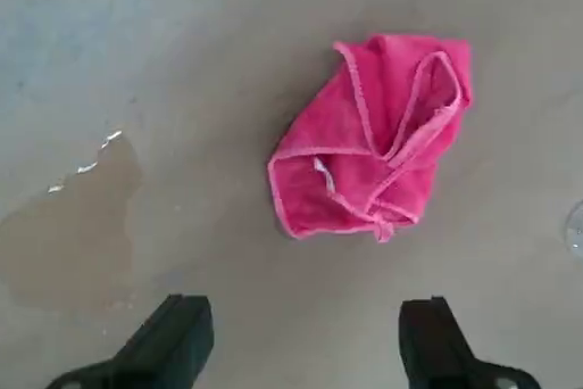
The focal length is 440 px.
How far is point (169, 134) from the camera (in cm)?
31.3
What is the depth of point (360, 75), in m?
0.323
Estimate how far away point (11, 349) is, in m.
0.334
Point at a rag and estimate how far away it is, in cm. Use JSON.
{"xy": [369, 137], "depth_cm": 33.5}
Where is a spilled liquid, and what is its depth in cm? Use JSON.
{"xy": [71, 231], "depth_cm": 31.6}
